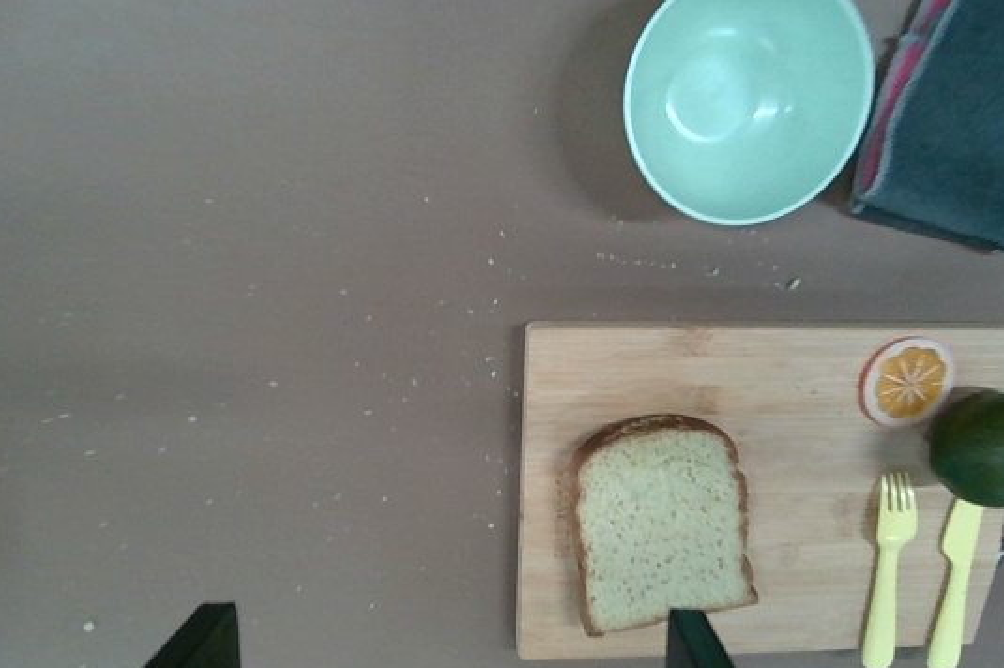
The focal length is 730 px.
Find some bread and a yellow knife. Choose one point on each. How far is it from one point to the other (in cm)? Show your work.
Bread: at (661, 522), depth ≈ 44.7 cm
Yellow knife: at (954, 578), depth ≈ 49.0 cm
Difference across the image ≈ 21.5 cm
Depth difference = 49.0 - 44.7 = 4.3 cm
Distance = sqrt(difference across the image^2 + depth difference^2) = sqrt(21.5^2 + 4.3^2) = 21.9 cm
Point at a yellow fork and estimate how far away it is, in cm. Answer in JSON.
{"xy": [884, 571], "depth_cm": 48.4}
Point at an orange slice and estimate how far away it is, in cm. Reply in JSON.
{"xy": [903, 378], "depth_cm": 43.7}
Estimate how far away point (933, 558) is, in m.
0.488
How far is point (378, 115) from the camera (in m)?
0.386
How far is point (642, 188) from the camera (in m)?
0.407
